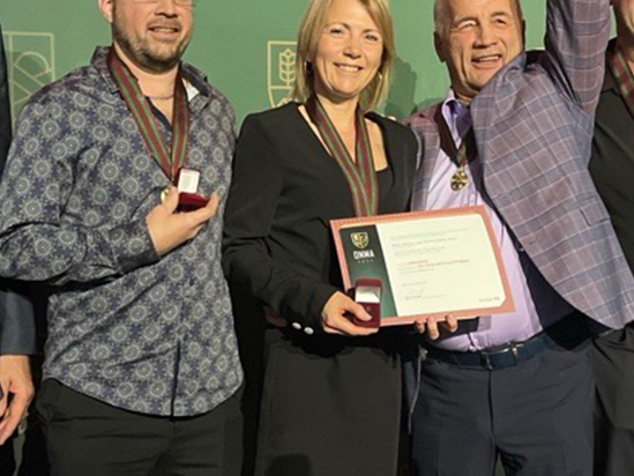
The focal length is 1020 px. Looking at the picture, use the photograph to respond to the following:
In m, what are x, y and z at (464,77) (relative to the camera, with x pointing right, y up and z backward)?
(0.36, 0.39, -2.47)

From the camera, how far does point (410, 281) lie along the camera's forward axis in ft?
7.11

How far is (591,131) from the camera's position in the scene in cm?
240

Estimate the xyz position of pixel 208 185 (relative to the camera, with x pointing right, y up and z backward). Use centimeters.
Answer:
(-24, 12, -222)

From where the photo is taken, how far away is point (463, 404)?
92.2 inches

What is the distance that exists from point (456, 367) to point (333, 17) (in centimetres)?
85

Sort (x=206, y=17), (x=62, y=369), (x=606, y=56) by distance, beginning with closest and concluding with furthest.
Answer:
(x=62, y=369)
(x=606, y=56)
(x=206, y=17)

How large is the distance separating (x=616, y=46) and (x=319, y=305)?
1.03m

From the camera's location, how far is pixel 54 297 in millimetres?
2161

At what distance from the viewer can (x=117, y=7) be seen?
2.17 m

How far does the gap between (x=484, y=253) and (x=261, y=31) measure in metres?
1.29

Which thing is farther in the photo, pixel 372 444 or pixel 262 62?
pixel 262 62

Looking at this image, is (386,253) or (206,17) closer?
(386,253)

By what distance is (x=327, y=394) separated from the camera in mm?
2290

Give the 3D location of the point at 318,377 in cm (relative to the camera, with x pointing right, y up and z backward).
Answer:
(0, -31, -229)

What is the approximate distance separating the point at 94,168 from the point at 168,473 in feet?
2.21

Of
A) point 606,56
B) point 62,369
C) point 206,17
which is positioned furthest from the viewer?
point 206,17

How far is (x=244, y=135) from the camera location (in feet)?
7.67

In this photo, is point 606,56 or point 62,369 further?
point 606,56

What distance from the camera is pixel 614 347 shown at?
2.45 metres

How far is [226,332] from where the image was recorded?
2.24 metres

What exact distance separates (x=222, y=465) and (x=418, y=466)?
49 cm
